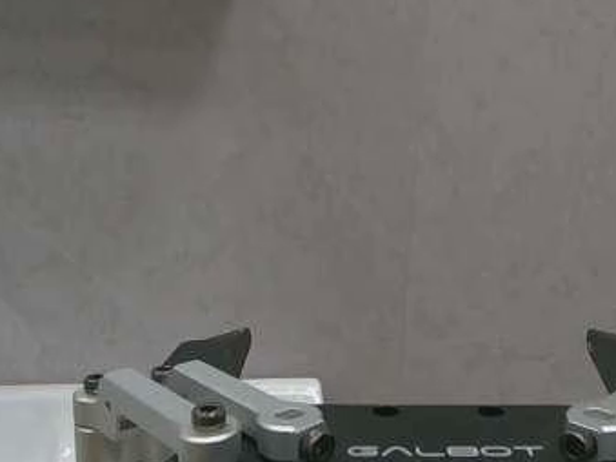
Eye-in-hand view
* **depth of the surface at (469, 339):** 670 millimeters
* **depth reading for the surface at (226, 151):** 599 millimeters
* **true distance the surface at (226, 151) to the surface at (62, 401):** 244 millimeters
* **the surface at (395, 291) depth (from camera):** 646 millimeters
* **the surface at (62, 401) distance from lens:** 609 millimeters
* **depth at the surface at (555, 28):** 618 millimeters
